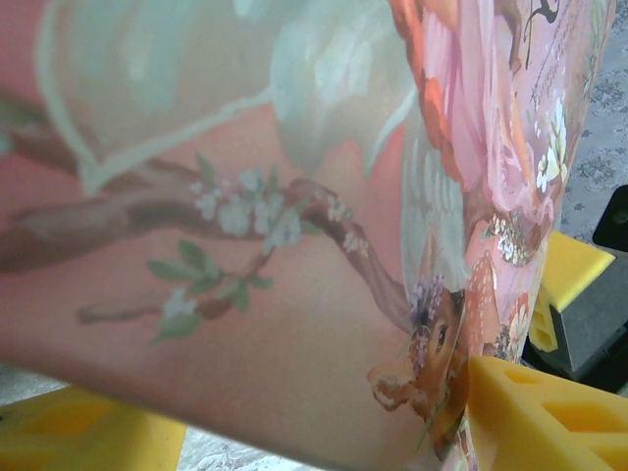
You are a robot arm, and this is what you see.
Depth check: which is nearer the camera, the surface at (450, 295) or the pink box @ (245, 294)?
pink box @ (245, 294)
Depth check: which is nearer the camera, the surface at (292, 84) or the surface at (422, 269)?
surface at (292, 84)
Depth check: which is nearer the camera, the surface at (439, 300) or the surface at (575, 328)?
surface at (439, 300)
